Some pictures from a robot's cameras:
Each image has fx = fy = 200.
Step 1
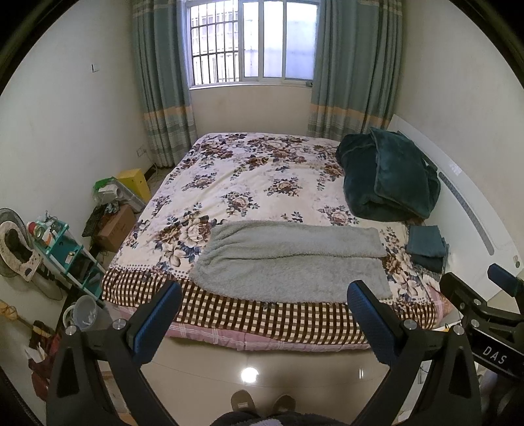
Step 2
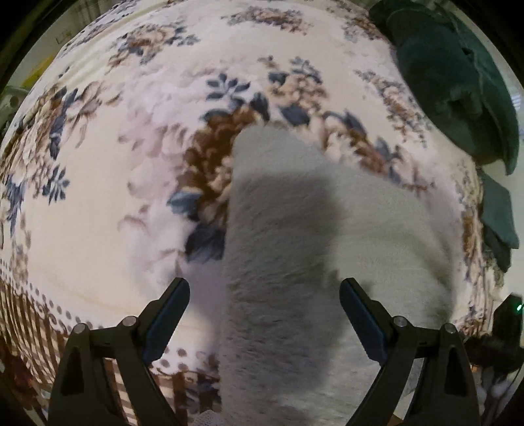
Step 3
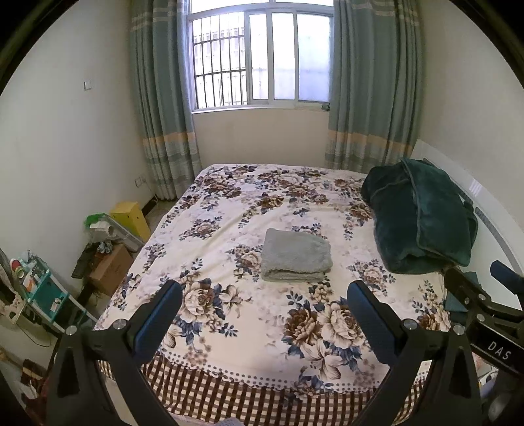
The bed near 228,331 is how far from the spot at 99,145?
178.9cm
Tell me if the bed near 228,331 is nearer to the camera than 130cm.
Yes
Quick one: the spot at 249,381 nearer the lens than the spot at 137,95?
Yes
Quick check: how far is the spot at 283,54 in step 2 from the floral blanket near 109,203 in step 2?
38.1cm
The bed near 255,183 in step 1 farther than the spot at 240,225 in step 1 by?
24.7cm
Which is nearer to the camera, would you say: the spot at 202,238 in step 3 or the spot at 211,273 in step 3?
The spot at 211,273 in step 3
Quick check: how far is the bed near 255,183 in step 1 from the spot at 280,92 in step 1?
117.3cm
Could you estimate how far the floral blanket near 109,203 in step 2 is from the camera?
18.2cm
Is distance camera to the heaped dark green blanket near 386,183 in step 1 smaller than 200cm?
Yes
